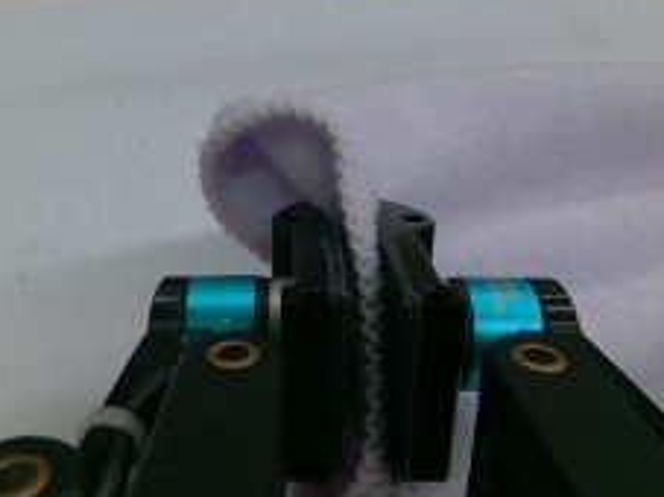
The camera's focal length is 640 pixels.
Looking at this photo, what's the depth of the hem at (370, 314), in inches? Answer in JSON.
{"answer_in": 3.5}
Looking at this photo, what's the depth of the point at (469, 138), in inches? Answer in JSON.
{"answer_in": 5.5}
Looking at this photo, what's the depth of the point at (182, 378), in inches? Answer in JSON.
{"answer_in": 2.5}
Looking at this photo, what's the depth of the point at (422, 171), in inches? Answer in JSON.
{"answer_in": 5.1}
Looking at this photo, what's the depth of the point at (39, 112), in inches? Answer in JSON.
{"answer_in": 8.1}
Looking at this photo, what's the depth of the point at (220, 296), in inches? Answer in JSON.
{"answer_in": 3.2}
